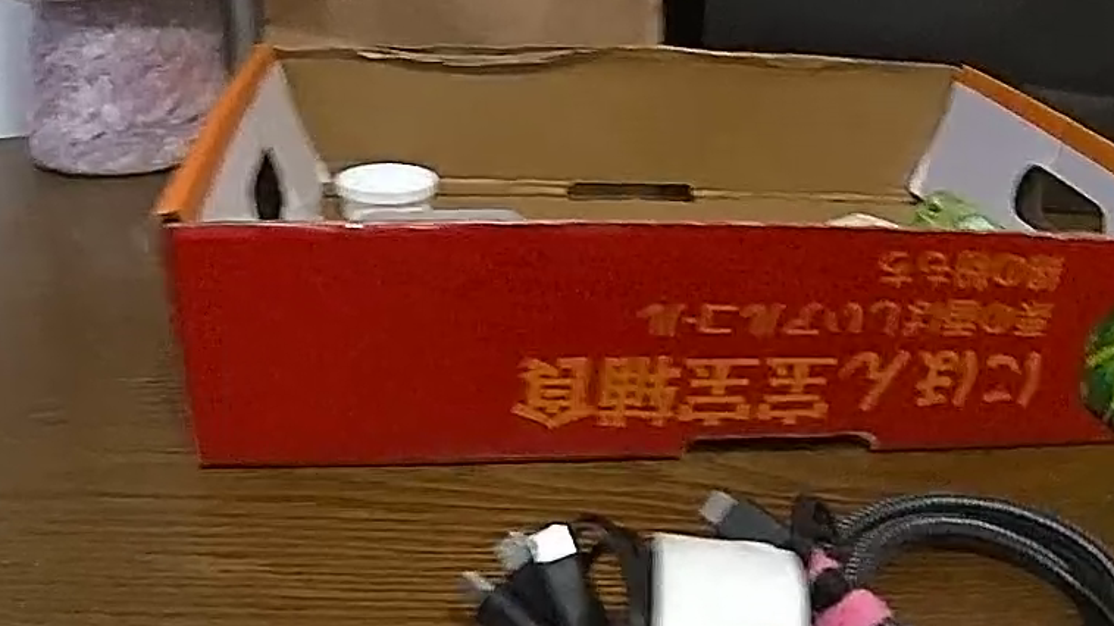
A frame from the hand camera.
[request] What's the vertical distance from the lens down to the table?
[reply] 16.3cm
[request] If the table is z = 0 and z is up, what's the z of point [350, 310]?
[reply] 4.9cm
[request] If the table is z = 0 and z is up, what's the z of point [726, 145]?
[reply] 2.6cm
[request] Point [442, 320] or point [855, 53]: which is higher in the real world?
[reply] point [855, 53]
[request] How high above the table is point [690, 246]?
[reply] 6.6cm
